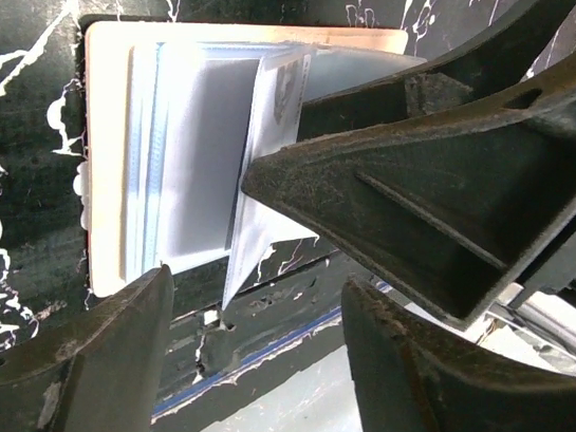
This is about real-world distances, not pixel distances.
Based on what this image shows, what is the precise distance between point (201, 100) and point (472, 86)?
0.105 m

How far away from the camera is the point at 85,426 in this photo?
67mm

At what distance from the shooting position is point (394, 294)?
40.4 cm

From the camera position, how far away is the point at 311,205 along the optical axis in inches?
5.75

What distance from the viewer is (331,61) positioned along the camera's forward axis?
0.638 feet

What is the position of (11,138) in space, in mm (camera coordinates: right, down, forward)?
(-81, -22, 127)

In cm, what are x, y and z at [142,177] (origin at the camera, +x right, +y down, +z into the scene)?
(-5.3, -1.4, 16.4)

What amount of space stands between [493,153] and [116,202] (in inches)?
4.89

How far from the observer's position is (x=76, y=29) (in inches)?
4.90

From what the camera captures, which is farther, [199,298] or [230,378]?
[230,378]

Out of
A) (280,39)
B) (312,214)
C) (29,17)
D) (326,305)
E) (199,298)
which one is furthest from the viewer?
(326,305)

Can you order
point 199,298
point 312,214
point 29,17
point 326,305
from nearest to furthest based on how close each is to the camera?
point 29,17
point 312,214
point 199,298
point 326,305

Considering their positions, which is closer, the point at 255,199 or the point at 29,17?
the point at 29,17

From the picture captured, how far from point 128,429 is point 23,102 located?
94 mm

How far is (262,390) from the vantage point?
1.128 feet

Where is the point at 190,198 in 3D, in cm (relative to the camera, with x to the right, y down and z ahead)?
(-4.0, -0.7, 18.5)

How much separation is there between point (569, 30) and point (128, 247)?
0.381m

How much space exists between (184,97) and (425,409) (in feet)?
0.420

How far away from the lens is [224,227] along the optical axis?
21.1 cm

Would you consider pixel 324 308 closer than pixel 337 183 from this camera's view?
No

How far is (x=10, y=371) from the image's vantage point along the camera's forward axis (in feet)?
0.191

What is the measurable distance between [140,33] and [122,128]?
31 millimetres

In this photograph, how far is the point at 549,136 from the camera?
0.393 feet
